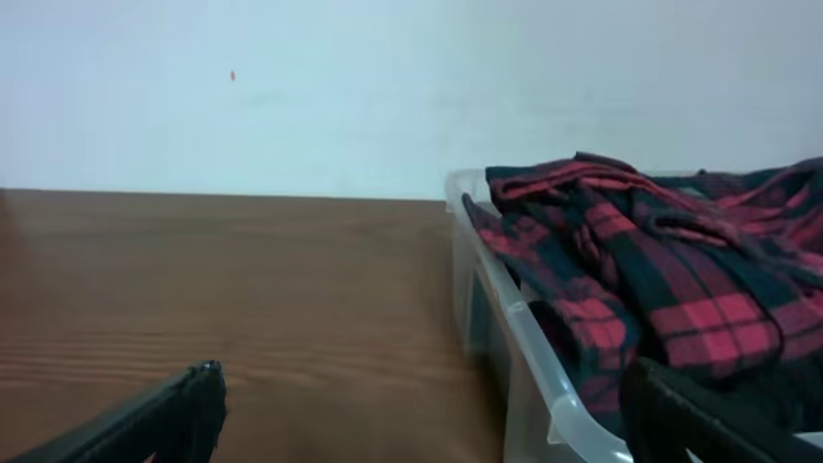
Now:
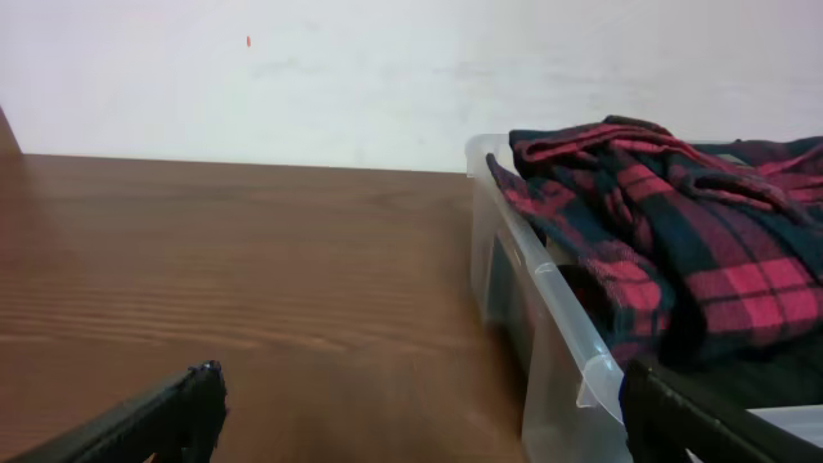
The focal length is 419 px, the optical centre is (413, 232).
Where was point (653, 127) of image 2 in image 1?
[619, 165]
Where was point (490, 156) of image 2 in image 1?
[465, 195]
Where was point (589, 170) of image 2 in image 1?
[561, 206]
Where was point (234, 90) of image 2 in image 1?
[219, 124]
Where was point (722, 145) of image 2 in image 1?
[685, 178]
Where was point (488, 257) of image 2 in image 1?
[468, 289]
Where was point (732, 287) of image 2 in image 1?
[691, 322]
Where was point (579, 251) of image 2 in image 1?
[547, 291]
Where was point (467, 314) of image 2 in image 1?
[450, 344]
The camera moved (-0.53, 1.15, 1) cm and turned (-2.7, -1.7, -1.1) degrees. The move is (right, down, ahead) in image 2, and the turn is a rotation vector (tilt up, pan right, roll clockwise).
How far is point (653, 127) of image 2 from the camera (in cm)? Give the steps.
In image 1: (619, 165)
Lens distortion: small
Corrected for the turn = (619, 165) rotated by (2.7, 1.7, 1.1) degrees = (638, 148)
Shift in y = 148 - 127 = 21 px
Pixels from centre = 148 - 232 = -84 px
Depth = (focal length · move down - pixels from centre · move ahead) / shift = (419 · 1.15 - (-84) · 1) / 21 = (481.85 - (-84)) / 21 = 565.85 / 21 = 26.9 cm
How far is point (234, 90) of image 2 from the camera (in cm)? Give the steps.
In image 1: (219, 124)
Lens distortion: small
Corrected for the turn = (219, 124) rotated by (2.7, 1.7, 1.1) degrees = (234, 101)
Shift in y = 101 - 90 = 11 px
Pixels from centre = 101 - 232 = -131 px
Depth = (focal length · move down - pixels from centre · move ahead) / shift = (419 · 1.15 - (-131) · 1) / 11 = (481.85 - (-131)) / 11 = 612.85 / 11 = 55.7 cm
